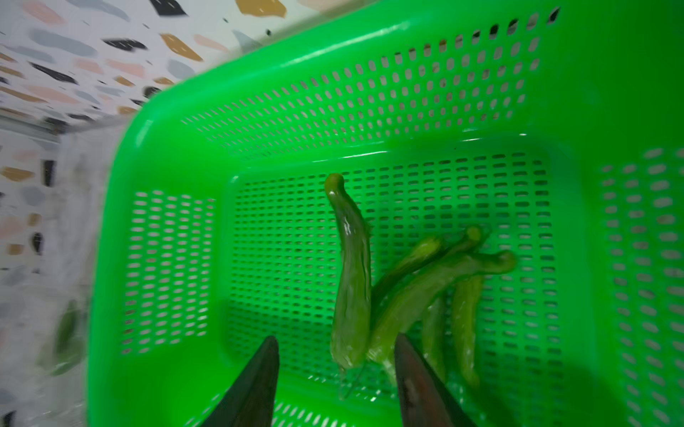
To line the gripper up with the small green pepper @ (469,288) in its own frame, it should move 8.3 cm right and 2.1 cm down.
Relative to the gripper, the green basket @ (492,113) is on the right.
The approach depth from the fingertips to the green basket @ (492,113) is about 10.6 cm.
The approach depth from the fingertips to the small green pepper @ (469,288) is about 5.4 cm.
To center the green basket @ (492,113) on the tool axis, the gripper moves 10.1 cm right and 7.2 cm up.
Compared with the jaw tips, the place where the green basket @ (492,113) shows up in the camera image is higher.
